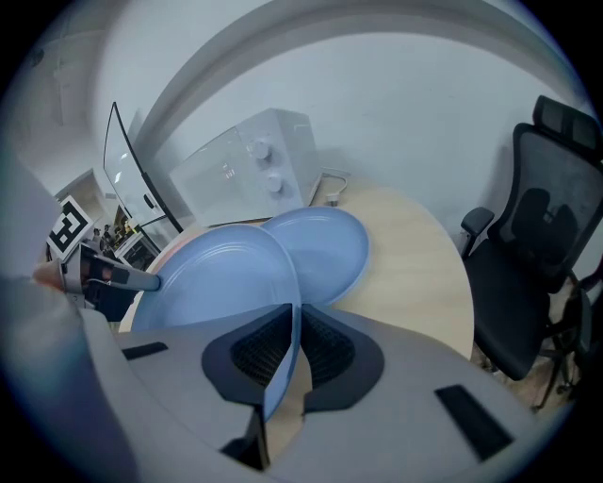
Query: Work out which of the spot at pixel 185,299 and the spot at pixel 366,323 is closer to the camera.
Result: The spot at pixel 366,323 is closer to the camera.
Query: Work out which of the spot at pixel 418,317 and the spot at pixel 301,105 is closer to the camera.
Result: The spot at pixel 418,317 is closer to the camera.
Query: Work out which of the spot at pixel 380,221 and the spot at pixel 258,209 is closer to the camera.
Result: The spot at pixel 380,221 is closer to the camera.
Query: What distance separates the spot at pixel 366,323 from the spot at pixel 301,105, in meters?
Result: I get 0.732 m.
